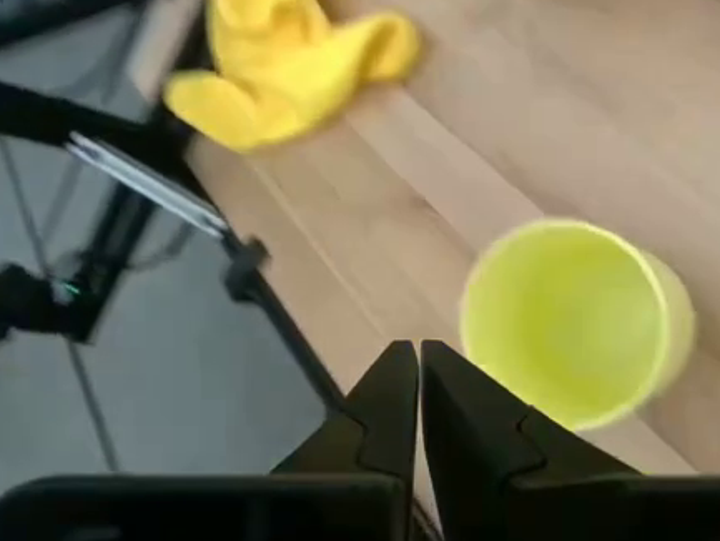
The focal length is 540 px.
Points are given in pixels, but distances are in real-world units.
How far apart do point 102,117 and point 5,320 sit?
0.257m

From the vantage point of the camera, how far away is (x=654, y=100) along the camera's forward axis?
28.0 centimetres

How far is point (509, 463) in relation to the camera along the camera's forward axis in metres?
0.061

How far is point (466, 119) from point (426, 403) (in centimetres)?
29.5

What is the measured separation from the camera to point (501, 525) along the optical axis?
0.199 ft

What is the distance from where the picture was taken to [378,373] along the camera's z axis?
88 millimetres

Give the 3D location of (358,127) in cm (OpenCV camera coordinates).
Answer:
(-0.1, -10.9, 41.4)

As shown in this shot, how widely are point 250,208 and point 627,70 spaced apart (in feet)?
1.059

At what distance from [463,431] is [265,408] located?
4.766 feet

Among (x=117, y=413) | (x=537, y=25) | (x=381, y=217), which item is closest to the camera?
(x=537, y=25)

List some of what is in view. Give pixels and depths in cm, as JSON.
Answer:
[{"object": "crumpled yellow cloth", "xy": [285, 49], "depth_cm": 43.3}, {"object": "yellow-green mug", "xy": [576, 318], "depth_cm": 29.5}]

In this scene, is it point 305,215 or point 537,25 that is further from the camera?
point 305,215

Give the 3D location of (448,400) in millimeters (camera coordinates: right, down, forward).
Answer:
(13, 19, 80)

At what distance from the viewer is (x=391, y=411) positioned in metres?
0.073

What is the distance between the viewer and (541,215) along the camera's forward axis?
31.5 cm

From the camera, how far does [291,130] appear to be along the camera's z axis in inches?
17.80

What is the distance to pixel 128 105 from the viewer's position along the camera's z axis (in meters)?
0.553

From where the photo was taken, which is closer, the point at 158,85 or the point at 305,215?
the point at 305,215
